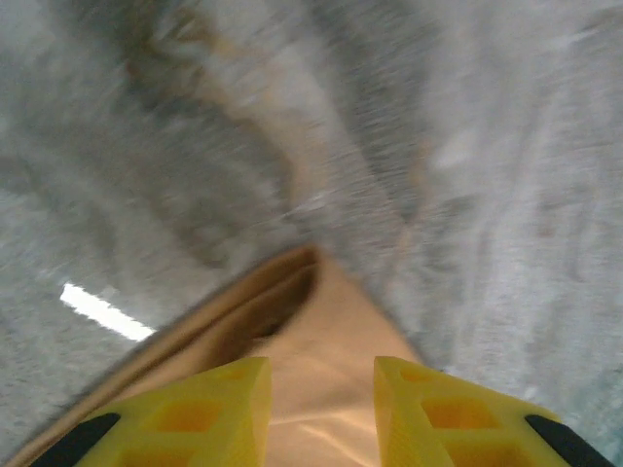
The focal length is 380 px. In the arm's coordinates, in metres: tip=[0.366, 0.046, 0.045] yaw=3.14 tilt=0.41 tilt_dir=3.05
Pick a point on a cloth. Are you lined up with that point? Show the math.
Cloth: pixel (297, 313)
Spot straight below the gripper: (284, 309)
Offset right in the picture ~ 0.004 m
Offset up in the picture ~ -0.003 m
Picture right, in the arm's axes = (cos(yaw), sin(yaw)) = (cos(3.14), sin(3.14)) = (-1.000, 0.002)
Picture up, in the arm's axes = (-sin(yaw), cos(yaw)) = (-0.002, -1.000)
Move = offset right * picture right + offset up * picture up = 0.004 * (-1.000, 0.002) + (-0.003) * (-0.002, -1.000) = (-0.004, 0.003) m
Target = tip + move = (0.366, 0.046) + (-0.004, 0.003) = (0.362, 0.049) m
Length of the move = sqrt((-0.004)**2 + 0.003**2) = 0.005 m
Lined up (within 0.02 m)? 0.005 < 0.02, so yes
